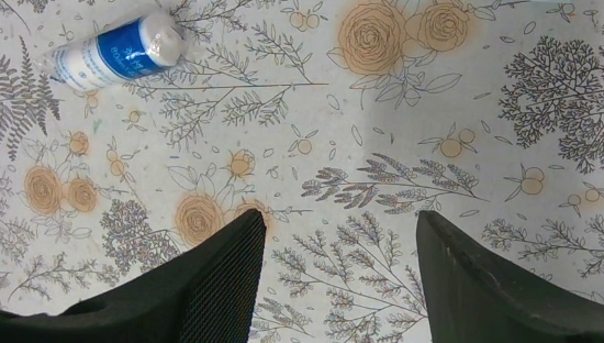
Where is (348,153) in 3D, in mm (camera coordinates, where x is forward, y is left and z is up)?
(287, -29, 11)

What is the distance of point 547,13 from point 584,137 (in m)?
0.07

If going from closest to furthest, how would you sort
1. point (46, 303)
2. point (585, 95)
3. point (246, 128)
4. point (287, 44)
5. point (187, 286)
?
point (187, 286) → point (585, 95) → point (287, 44) → point (246, 128) → point (46, 303)

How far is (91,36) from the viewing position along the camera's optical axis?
1.042 ft

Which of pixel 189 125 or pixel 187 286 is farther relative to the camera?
pixel 189 125

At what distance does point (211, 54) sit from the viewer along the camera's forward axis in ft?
1.03

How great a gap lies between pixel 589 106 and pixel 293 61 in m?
0.17

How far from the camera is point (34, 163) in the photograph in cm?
39.4

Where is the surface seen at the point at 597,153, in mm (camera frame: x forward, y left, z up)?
(232, -153, 9)

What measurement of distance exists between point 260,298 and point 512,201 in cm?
17.6

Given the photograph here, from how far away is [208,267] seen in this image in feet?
0.32

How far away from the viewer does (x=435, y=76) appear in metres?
0.26

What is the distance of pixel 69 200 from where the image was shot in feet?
1.26

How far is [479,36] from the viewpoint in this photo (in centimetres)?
24.6

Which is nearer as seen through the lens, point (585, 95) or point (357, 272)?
point (585, 95)

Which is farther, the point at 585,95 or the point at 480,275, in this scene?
the point at 585,95

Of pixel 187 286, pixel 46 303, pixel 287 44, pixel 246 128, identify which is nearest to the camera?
pixel 187 286

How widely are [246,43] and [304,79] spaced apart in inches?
1.80

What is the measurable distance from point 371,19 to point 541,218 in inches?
5.75

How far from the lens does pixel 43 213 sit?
1.309 feet

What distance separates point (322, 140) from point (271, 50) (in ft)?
0.21

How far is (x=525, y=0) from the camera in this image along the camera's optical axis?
234mm

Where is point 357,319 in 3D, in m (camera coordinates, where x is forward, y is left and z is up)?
(0.302, -0.036, -0.094)
